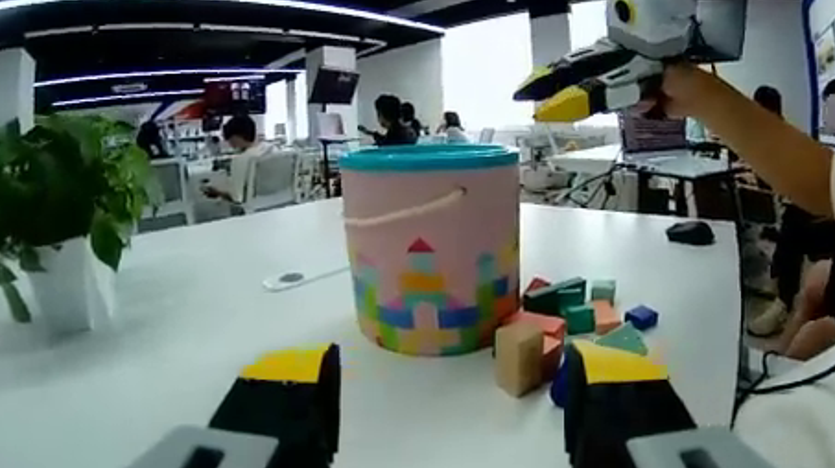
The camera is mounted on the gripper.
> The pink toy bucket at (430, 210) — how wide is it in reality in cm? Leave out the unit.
17.2
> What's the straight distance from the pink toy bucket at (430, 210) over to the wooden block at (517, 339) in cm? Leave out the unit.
13.5
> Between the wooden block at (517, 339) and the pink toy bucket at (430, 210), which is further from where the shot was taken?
pink toy bucket
